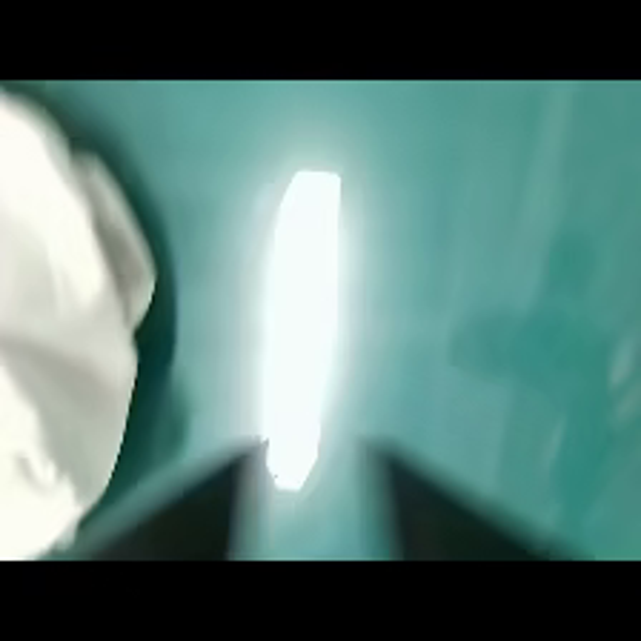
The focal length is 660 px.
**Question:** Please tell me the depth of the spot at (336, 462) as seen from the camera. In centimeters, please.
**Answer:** 33.8 cm

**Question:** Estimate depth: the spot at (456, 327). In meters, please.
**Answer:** 0.300 m

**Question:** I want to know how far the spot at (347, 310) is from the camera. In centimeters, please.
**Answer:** 31.9 cm

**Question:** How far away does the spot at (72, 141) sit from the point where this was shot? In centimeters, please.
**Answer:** 36.4 cm

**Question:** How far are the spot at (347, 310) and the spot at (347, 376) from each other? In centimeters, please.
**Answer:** 3.3 cm

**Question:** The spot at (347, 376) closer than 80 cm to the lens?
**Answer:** Yes

